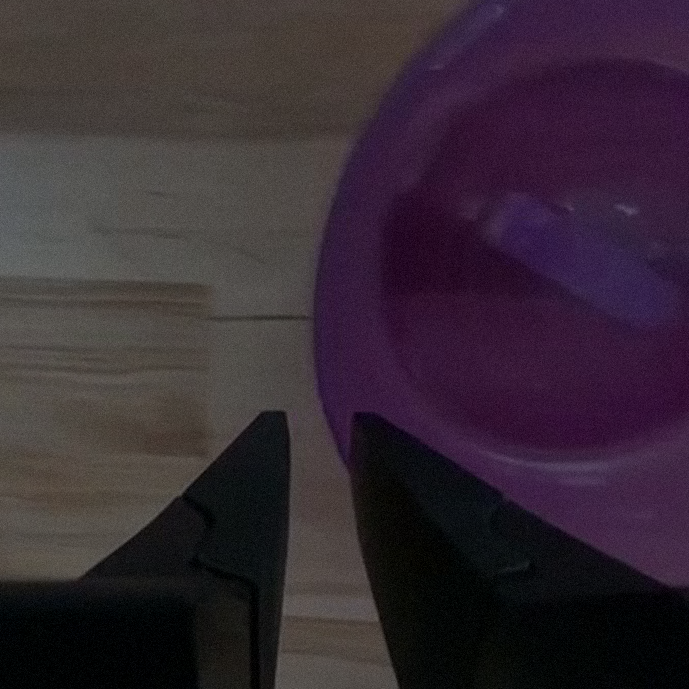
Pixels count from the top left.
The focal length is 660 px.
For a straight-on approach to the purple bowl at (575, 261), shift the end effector sixty-three millimetres right and nineteen millimetres up.
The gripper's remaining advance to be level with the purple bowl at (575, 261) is forty-nine millimetres.
